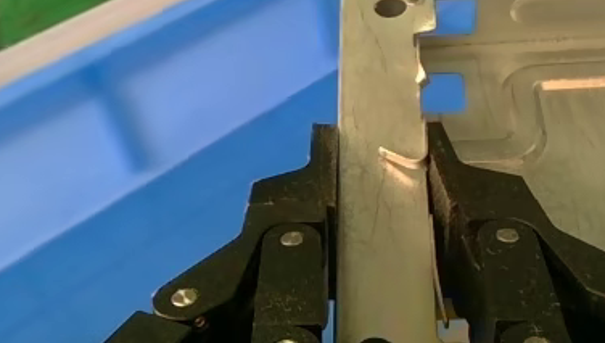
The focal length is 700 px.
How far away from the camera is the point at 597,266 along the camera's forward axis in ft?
0.36

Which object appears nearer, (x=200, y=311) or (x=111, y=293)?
(x=200, y=311)

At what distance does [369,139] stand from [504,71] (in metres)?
0.07

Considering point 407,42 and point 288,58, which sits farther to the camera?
point 288,58

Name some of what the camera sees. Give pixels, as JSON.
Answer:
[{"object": "shiny metal plate", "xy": [597, 157]}]

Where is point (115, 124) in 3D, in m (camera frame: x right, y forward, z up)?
(-0.082, 0.312, 0.021)

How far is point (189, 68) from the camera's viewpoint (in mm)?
321

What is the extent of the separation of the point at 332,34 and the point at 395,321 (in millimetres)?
251

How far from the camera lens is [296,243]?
4.66 inches

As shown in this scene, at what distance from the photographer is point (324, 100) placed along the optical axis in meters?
0.36

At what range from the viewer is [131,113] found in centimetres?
31.5

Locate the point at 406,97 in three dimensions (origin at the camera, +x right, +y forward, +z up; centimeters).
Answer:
(2.5, 16.5, 1.8)

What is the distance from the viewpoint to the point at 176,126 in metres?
0.33

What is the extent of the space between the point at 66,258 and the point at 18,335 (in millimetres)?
38

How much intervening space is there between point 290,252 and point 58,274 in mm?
213

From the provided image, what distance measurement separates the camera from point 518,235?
4.62 inches

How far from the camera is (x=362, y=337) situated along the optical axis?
12.8cm

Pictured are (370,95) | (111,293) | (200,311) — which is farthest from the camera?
(111,293)
